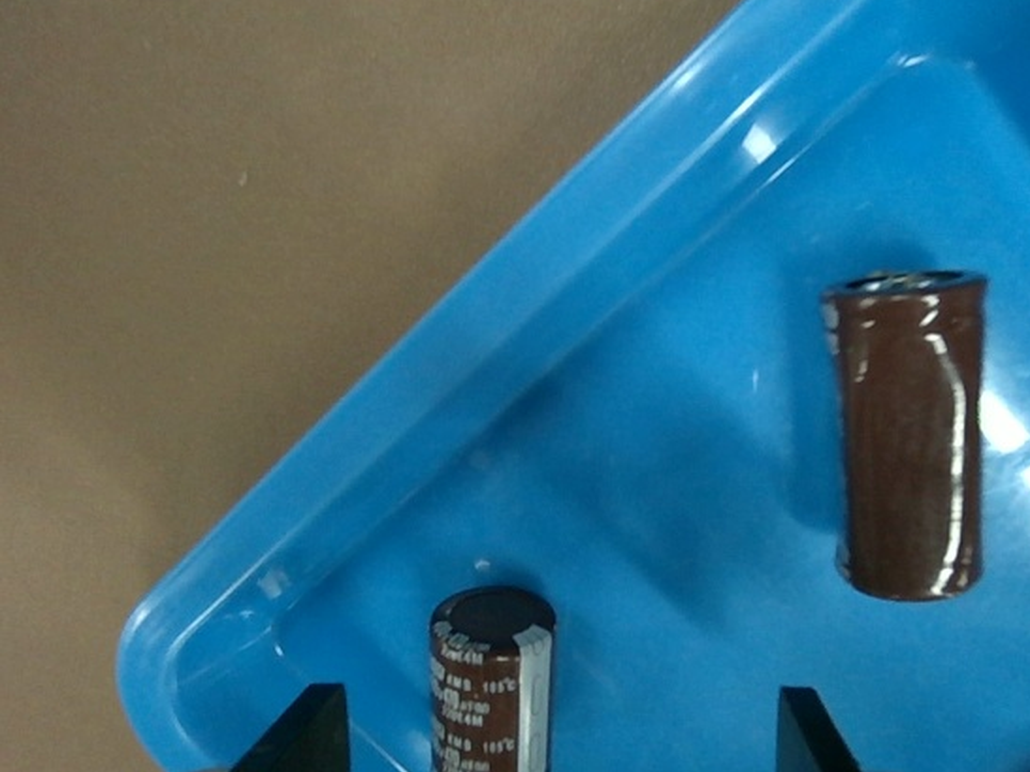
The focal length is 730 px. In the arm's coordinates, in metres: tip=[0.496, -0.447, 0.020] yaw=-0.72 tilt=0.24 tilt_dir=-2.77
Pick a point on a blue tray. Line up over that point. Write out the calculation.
Blue tray: pixel (599, 432)
Going straight down, the gripper lands at: (579, 661)
Error right in the image ≈ 0.008 m
Error up in the image ≈ 0.063 m
Image right, in the arm's axes = (cos(yaw), sin(yaw)) = (cos(-0.72), sin(-0.72)) = (0.752, -0.659)
Image up, in the arm's axes = (-sin(yaw), cos(yaw)) = (0.659, 0.752)
Move = error right × image right + error up × image up = 0.008 × (0.752, -0.659) + 0.063 × (0.659, 0.752) = (0.048, 0.042) m
New position = tip + move = (0.496, -0.447) + (0.048, 0.042) = (0.544, -0.405) m
Distance to move = √(0.048² + 0.042²) = 0.064 m
Lined up before the move (within 0.02 m)? 0.064 ≥ 0.02, so no
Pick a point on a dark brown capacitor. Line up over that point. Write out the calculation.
Dark brown capacitor: pixel (492, 631)
Going straight down, the gripper lands at: (579, 661)
Error right in the image ≈ -0.016 m
Error up in the image ≈ 0.022 m
Image right, in the arm's axes = (cos(yaw), sin(yaw)) = (cos(-0.72), sin(-0.72)) = (0.752, -0.659)
Image up, in the arm's axes = (-sin(yaw), cos(yaw)) = (0.659, 0.752)
Move = error right × image right + error up × image up = -0.016 × (0.752, -0.659) + 0.022 × (0.659, 0.752) = (0.002, 0.027) m
New position = tip + move = (0.496, -0.447) + (0.002, 0.027) = (0.498, -0.420) m
Distance to move = √(0.002² + 0.027²) = 0.027 m
Lined up before the move (within 0.02 m)? 0.027 ≥ 0.02, so no
